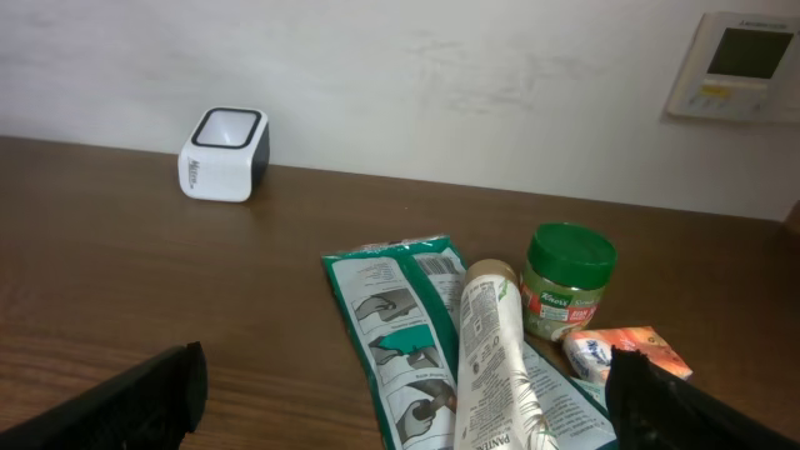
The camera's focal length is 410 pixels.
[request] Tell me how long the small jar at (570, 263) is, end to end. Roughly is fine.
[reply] 0.10 meters
